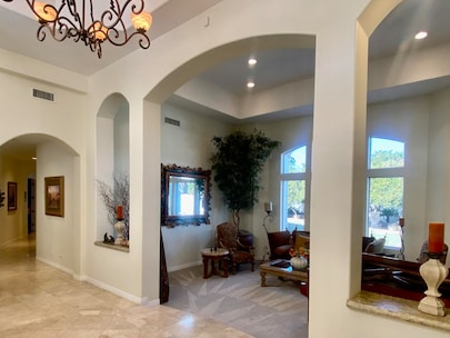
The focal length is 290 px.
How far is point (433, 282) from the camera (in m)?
1.993
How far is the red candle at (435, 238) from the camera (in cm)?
198.8
